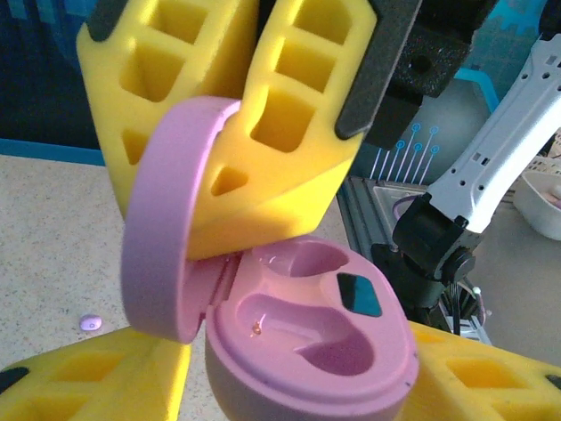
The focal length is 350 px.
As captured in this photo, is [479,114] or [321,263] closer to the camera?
[321,263]

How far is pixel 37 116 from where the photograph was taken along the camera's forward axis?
2.110 feet

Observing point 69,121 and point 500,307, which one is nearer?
point 500,307

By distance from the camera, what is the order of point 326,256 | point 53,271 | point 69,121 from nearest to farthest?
1. point 326,256
2. point 53,271
3. point 69,121

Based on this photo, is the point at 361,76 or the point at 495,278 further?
the point at 495,278

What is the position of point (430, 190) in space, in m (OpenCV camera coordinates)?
(0.166, -0.023, 0.383)

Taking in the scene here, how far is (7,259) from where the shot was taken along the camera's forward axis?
0.427m

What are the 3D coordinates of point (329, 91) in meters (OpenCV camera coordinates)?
(0.009, -0.021, 0.062)

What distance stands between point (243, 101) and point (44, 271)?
469mm

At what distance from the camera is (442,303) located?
18.68 inches

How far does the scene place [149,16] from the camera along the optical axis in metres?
0.065

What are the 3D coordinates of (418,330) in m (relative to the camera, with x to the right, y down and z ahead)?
(0.030, 0.026, 0.076)

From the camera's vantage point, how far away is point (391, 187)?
2.323 feet

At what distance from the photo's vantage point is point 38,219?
0.493 metres

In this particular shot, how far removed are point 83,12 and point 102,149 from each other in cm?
63.7

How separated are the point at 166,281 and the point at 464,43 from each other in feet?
0.330

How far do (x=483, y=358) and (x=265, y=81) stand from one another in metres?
0.065

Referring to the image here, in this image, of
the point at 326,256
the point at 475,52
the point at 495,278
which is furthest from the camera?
the point at 475,52

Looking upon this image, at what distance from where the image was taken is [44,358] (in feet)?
0.214

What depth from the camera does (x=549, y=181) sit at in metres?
0.732

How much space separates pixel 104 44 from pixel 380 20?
0.052 meters

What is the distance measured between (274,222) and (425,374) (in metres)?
0.038

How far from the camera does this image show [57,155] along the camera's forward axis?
26.12 inches
